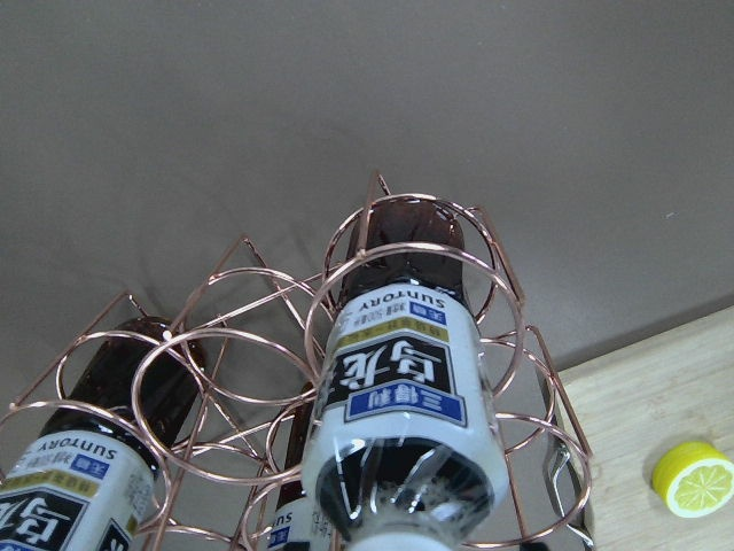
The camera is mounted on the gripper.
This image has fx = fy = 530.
Q1. I'm wondering how far pixel [460, 131] is from pixel [520, 218]. (in inches) Round it.
A1. 3 in

Q2. Please determine whether pixel [207, 526] is closer to the camera than pixel [460, 131]. Reply YES or NO.
A2. NO

Q3. Compute the norm of the vector from pixel [207, 526] to pixel [666, 323]. (in inches) Round it.
A3. 15 in

Q4. I'm wondering how far pixel [606, 243] is from pixel [601, 514]. (in inches) Round it.
A4. 9 in

Q5. Could you check which is nearer to the camera, pixel [606, 243] or pixel [601, 514]?
A5. Pixel [606, 243]

Q6. Give me the range from the camera to pixel [666, 323]. (in inches) Round it.
A6. 16 in

Q7. How far away does pixel [520, 218] sit from the point where this was shot, in inches? Round it.
A7. 14 in

